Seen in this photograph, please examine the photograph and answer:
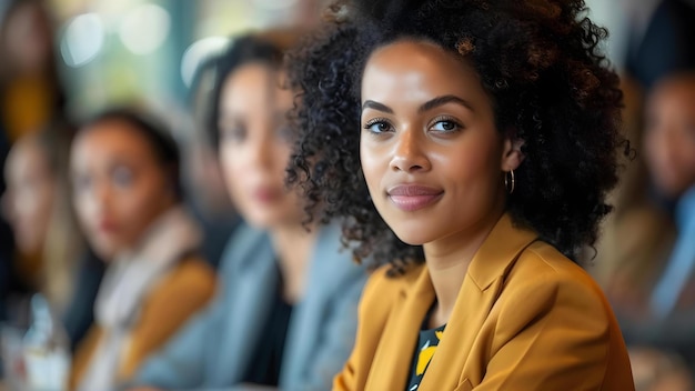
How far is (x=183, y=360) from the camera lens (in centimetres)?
266

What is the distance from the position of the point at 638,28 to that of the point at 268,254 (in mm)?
1161

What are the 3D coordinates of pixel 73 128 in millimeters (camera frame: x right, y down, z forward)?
(-968, -238, 3467)

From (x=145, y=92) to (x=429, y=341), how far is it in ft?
7.84

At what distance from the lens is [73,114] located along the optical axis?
358cm

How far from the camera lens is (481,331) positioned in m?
1.16

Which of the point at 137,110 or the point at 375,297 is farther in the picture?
the point at 137,110

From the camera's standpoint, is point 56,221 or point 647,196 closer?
point 647,196

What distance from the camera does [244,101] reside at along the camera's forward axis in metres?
2.47

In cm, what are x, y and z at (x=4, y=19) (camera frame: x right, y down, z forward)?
(-135, -69, 385)

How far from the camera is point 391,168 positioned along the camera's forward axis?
1254mm

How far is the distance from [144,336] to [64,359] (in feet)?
1.33

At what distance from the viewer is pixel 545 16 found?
121cm

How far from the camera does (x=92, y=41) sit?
373cm

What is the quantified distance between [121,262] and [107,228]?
131 millimetres

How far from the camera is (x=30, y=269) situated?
3719 millimetres

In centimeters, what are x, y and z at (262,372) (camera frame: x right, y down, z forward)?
(-21, 45, 247)

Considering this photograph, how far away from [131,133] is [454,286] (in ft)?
5.99

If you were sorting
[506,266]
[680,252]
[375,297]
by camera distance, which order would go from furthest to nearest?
[680,252], [375,297], [506,266]

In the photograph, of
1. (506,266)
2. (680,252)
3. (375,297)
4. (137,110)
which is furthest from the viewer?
(137,110)

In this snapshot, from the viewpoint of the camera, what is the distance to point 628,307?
8.47 feet

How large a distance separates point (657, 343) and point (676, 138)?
21.1 inches

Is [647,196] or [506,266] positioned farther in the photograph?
[647,196]
